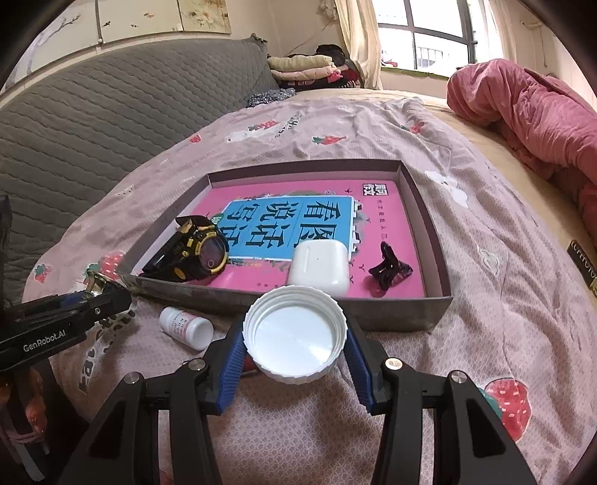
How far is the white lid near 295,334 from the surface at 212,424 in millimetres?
Approximately 94 mm.
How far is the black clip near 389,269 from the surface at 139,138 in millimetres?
Approximately 900 mm.
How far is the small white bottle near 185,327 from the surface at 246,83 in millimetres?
Approximately 1535 mm.
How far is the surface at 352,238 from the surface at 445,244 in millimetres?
Approximately 91 mm.
